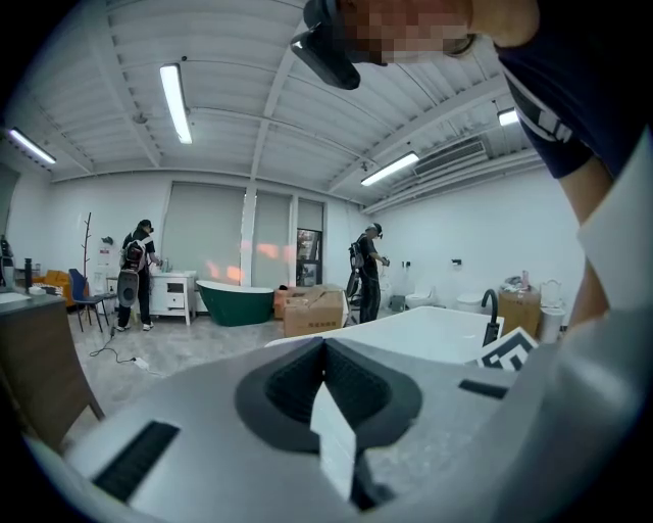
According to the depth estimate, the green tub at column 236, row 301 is 2.0 m from the camera.
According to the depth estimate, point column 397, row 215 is 3.5 m from the camera.
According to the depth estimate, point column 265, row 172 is 2.7 m from the camera.
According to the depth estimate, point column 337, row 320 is 1.9 m from the camera.
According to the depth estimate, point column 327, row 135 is 1.9 m from the camera.
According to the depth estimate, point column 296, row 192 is 3.2 m from the camera.
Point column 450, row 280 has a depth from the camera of 2.4 m.
